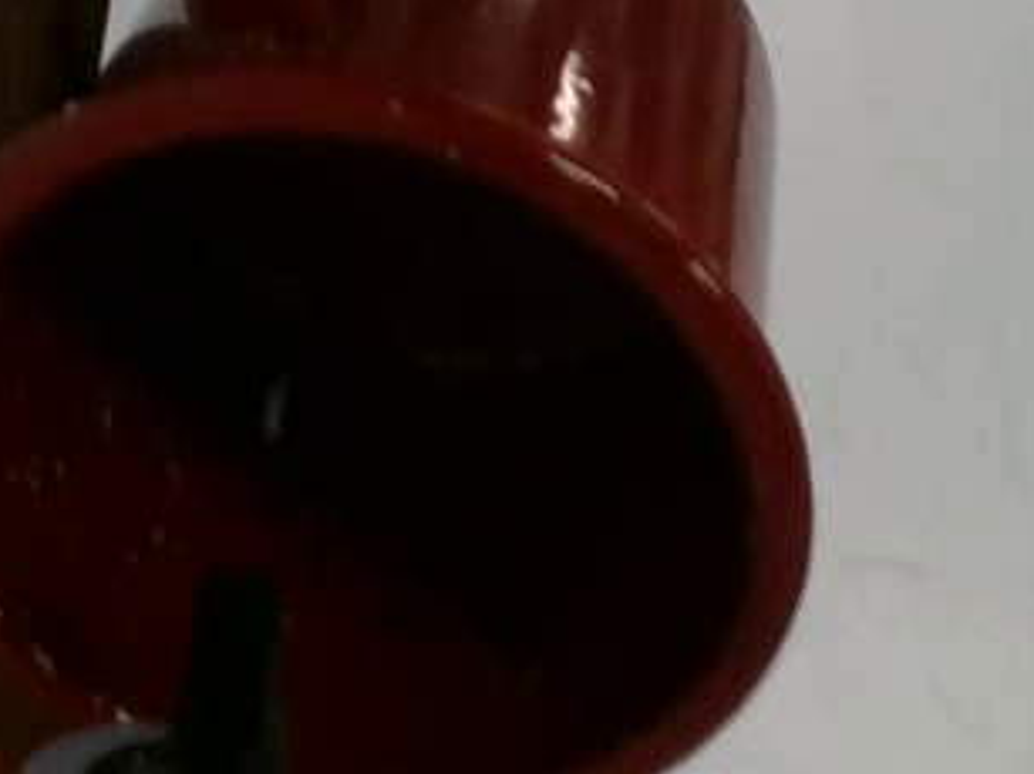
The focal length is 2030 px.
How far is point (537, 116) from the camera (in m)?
0.201
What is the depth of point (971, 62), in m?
0.487
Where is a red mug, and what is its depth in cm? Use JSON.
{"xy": [365, 297], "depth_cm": 28.4}
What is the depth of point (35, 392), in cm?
25.4
